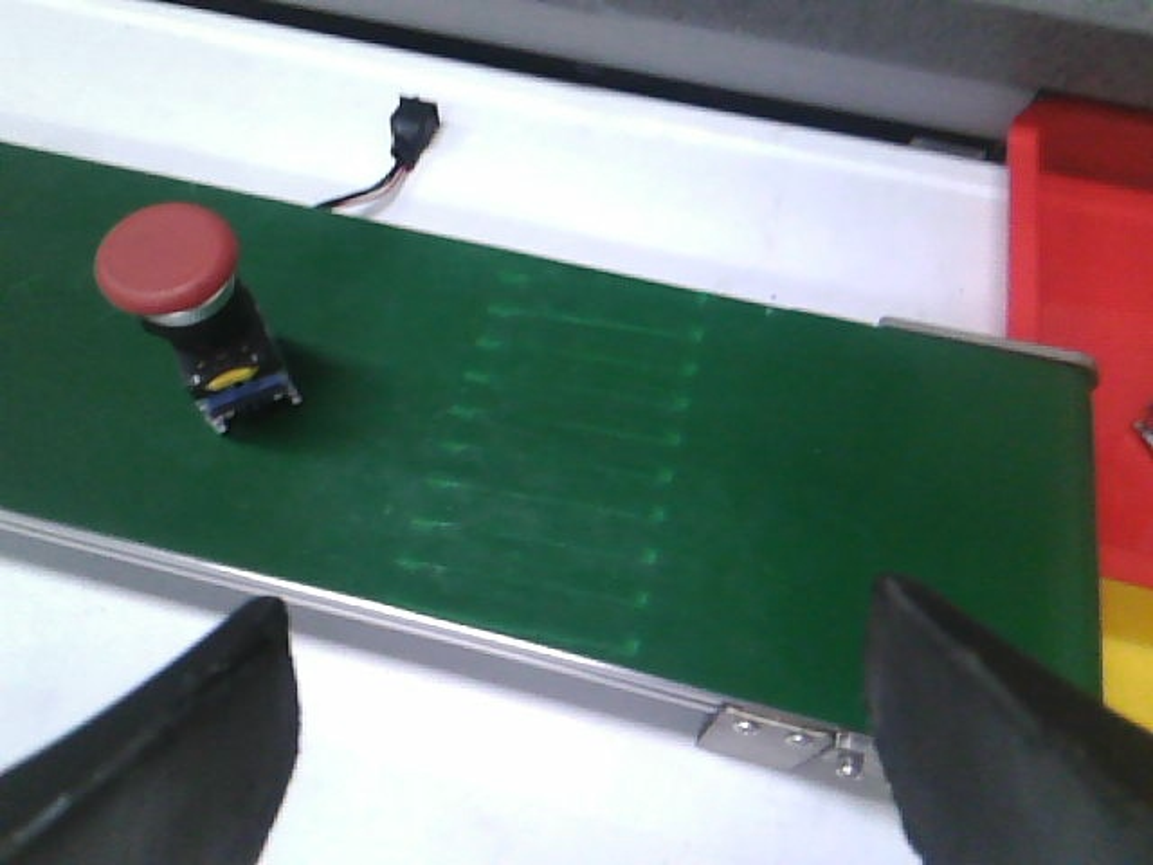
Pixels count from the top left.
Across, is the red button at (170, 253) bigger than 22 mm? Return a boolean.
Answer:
true
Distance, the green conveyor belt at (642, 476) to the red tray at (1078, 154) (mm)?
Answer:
approx. 309 mm
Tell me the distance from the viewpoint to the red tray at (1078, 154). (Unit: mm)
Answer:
approx. 443 mm
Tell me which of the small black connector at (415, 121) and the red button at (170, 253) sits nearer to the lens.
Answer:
the red button
